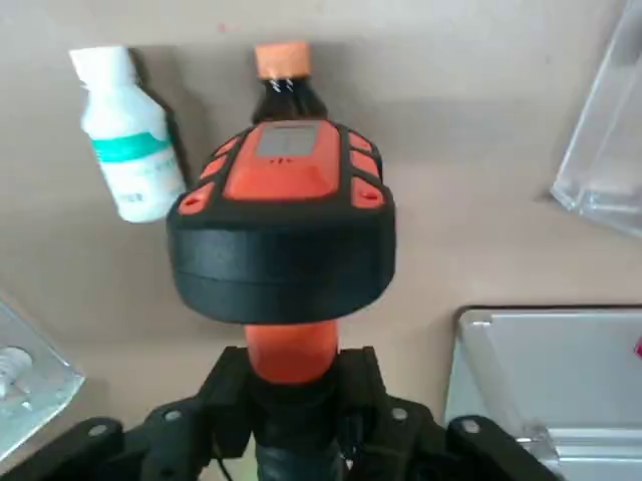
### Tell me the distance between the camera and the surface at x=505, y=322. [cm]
29.9 centimetres.

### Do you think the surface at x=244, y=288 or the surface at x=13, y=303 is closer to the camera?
The surface at x=244, y=288.

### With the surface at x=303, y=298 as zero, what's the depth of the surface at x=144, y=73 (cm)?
15.6 centimetres.

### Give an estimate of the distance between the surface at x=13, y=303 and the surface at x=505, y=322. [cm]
42.3 centimetres.

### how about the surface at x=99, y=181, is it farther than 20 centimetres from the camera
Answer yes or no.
Yes.

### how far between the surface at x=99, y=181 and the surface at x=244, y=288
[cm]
25.1 centimetres.

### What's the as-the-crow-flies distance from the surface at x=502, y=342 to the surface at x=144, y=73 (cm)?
30.2 centimetres.

